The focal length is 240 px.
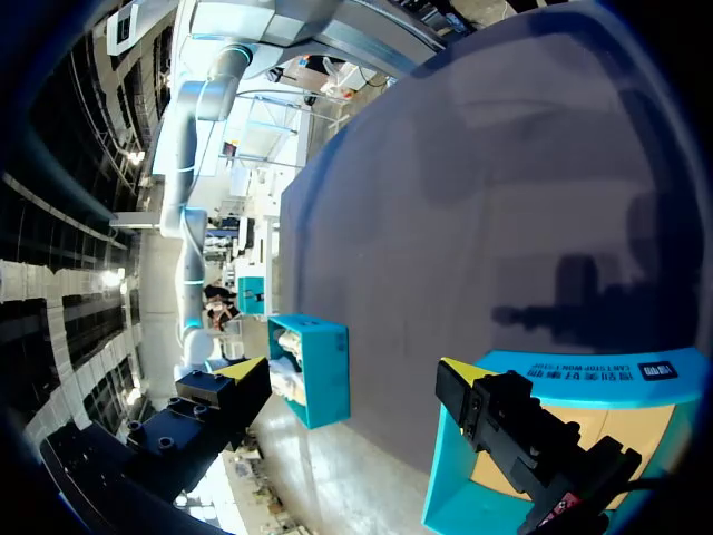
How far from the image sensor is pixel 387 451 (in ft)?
1.60

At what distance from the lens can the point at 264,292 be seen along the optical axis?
5.405 ft

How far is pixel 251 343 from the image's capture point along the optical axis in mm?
5612

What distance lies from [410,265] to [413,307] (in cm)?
8.2

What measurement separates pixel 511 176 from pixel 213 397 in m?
0.41

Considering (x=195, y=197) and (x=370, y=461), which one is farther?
(x=195, y=197)

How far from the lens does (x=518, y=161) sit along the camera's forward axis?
0.27 m

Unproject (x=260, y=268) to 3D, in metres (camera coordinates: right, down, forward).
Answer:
(-0.746, -0.040, 1.764)

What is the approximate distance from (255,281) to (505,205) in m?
1.67

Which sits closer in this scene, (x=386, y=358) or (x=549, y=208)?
(x=549, y=208)

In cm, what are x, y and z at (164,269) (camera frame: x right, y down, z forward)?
(-606.2, -12.8, 572.3)

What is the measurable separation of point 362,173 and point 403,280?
32.0 centimetres

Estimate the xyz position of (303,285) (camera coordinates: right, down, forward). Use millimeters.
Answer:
(-199, 50, 912)

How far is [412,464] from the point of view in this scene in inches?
16.17

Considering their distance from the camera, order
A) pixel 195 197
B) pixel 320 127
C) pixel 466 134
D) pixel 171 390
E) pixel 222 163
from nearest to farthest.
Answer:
pixel 466 134, pixel 320 127, pixel 222 163, pixel 195 197, pixel 171 390

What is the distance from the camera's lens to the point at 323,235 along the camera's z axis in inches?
30.68

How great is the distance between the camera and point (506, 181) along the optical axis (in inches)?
11.34

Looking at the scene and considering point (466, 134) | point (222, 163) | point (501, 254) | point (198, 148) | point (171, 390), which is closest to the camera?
point (501, 254)

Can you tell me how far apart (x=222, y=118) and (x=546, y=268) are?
773 millimetres

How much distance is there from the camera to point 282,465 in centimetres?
447.3

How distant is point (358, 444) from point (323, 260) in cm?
211.6

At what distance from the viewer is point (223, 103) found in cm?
42.2

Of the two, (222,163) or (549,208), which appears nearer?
(549,208)
